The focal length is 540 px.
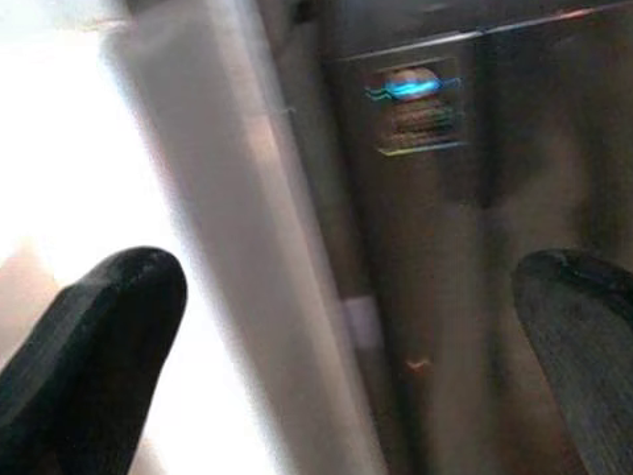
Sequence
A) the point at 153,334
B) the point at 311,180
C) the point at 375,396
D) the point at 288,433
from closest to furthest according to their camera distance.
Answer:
the point at 153,334
the point at 288,433
the point at 311,180
the point at 375,396

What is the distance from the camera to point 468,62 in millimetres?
325

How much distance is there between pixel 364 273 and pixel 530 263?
0.346 meters

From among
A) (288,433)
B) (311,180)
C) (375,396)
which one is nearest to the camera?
(288,433)

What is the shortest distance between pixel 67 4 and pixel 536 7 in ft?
0.822

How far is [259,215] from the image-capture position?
1.050 ft

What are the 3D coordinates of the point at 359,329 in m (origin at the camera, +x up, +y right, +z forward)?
(-0.080, 0.037, 0.475)

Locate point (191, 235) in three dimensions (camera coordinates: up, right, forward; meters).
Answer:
(0.001, -0.053, 0.230)

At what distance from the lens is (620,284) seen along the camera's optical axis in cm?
7.5

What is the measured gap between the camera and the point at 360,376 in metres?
0.485

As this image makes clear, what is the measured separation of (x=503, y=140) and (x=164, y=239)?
0.236 metres

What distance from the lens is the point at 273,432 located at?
294 mm

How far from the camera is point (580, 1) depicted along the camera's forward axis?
0.301 meters

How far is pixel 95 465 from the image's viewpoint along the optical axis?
0.228 feet

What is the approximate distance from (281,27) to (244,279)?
6.26 inches

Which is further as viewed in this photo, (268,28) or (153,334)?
(268,28)

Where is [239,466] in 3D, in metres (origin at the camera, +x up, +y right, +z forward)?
(-0.123, -0.041, 0.294)

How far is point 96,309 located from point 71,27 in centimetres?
14.6

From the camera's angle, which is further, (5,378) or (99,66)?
(99,66)

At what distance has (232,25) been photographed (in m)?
0.298

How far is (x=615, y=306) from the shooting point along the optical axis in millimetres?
73

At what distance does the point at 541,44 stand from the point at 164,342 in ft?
0.994

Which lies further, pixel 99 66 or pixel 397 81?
pixel 397 81
